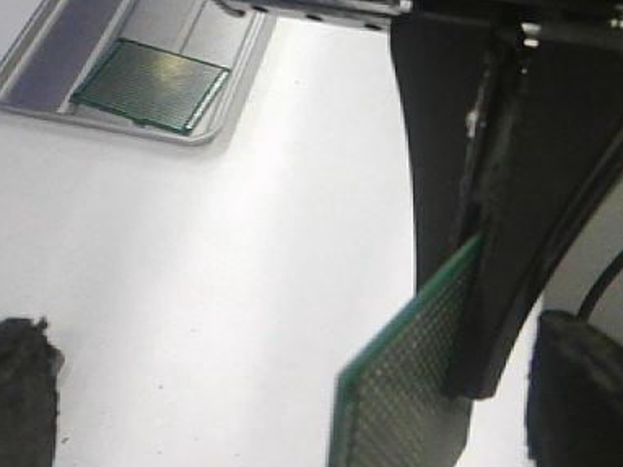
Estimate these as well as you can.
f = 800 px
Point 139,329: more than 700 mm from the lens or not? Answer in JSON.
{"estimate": false}
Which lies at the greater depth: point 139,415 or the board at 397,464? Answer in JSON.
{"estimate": "point 139,415"}
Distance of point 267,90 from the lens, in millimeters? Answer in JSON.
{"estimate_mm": 483}
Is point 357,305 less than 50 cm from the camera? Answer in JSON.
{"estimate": true}
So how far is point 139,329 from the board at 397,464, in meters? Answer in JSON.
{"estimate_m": 0.266}
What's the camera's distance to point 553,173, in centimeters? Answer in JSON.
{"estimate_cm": 14.4}
